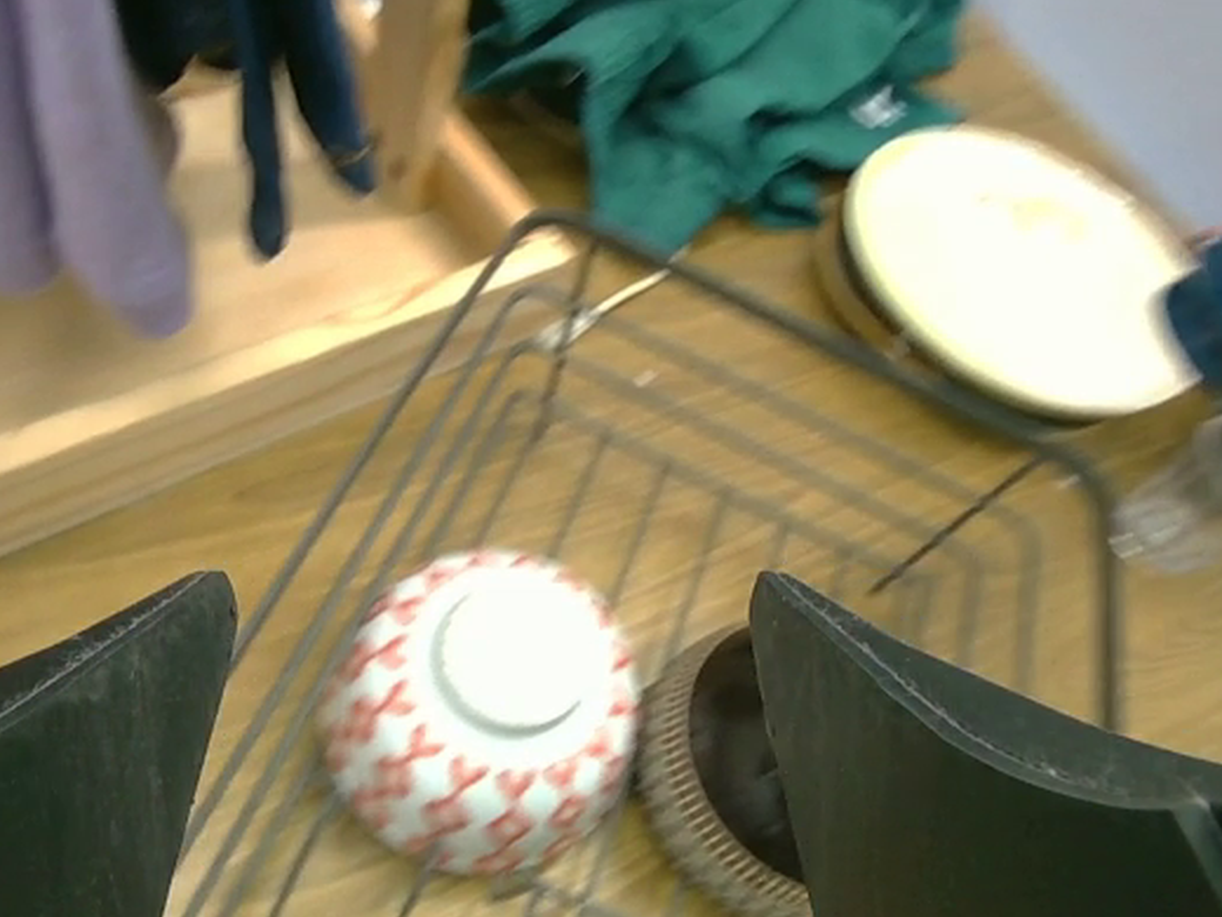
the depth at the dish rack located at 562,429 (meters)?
roughly 0.449 m

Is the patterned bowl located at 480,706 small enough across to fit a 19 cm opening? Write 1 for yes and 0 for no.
1

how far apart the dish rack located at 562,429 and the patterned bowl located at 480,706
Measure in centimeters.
roughly 19.2 cm

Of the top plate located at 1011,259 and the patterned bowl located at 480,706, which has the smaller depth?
the patterned bowl

